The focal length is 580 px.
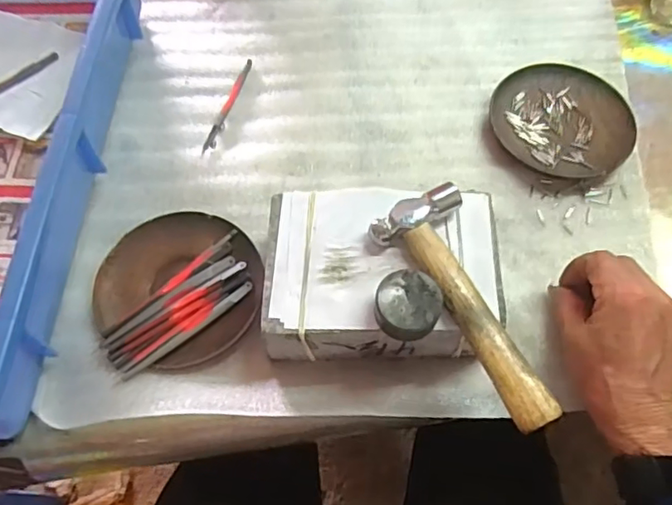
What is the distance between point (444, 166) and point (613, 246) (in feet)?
0.463

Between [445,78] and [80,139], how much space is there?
0.301 meters

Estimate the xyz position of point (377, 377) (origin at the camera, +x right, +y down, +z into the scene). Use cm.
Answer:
(2.7, 8.3, 38.5)

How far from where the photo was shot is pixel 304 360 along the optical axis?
1.292ft

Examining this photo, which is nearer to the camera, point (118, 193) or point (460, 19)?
point (118, 193)

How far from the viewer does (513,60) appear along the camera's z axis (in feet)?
1.706

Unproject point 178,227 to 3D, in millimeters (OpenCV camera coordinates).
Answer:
(-116, -19, 427)

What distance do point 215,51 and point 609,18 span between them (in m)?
0.365

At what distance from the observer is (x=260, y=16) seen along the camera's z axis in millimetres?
541

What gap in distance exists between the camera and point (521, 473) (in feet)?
1.405

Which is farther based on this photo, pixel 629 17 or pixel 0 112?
pixel 629 17

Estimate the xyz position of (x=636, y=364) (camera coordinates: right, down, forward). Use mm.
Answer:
(170, 63, 327)

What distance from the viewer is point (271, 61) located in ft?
1.685

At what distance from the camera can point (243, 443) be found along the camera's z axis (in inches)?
15.40

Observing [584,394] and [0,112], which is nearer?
[584,394]

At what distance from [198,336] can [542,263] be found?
0.828 ft

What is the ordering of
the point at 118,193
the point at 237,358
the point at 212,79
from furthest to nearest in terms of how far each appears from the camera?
the point at 212,79, the point at 118,193, the point at 237,358

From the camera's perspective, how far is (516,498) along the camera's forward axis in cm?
42.2

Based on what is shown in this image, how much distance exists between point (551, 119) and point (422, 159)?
4.62 inches

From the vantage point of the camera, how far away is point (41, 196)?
0.357 metres

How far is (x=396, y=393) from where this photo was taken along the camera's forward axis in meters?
0.376

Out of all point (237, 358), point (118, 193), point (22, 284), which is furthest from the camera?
point (118, 193)

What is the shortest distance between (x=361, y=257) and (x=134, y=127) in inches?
9.58
